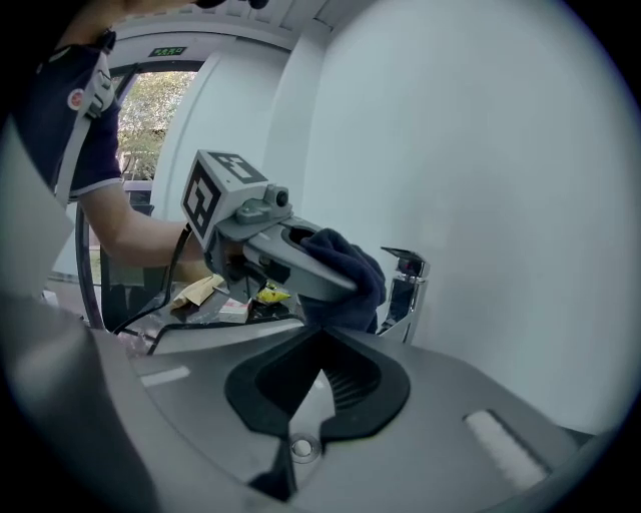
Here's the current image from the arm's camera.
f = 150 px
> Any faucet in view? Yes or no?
Yes.
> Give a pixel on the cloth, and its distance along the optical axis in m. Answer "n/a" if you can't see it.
[351, 274], 0.12 m
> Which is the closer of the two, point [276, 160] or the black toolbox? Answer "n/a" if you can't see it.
n/a
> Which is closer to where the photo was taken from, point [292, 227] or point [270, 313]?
Point [292, 227].
